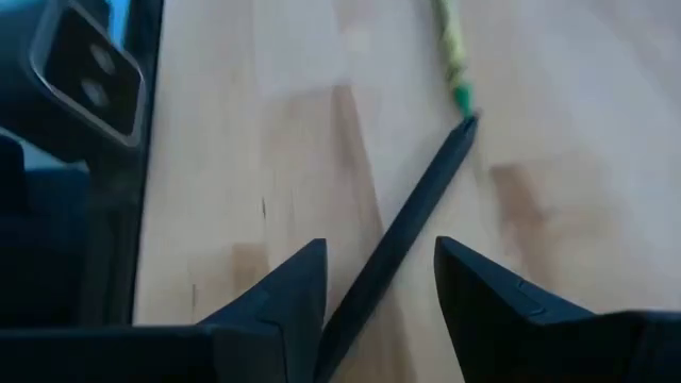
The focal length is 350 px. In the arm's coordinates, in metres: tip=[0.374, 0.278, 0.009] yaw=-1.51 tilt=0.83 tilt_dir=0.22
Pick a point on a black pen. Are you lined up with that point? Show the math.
Black pen: pixel (410, 228)
Spot straight below the gripper: (381, 264)
Gap right in the image ≈ 0.011 m
Gap up in the image ≈ 0.013 m
Image right, in the arm's axes = (cos(yaw), sin(yaw)) = (cos(-1.51), sin(-1.51)) = (0.061, -0.998)
Image up, in the arm's axes = (-sin(yaw), cos(yaw)) = (0.998, 0.061)
Move = gap right · image right + gap up · image up = 0.011 · (0.061, -0.998) + 0.013 · (0.998, 0.061) = (0.014, -0.010) m
New position = tip + move = (0.374, 0.278) + (0.014, -0.010) = (0.388, 0.268) m
Distance to move = √(0.014² + (-0.010)²) = 0.017 m
Lined up (within 0.02 m)? 0.017 < 0.02, so yes
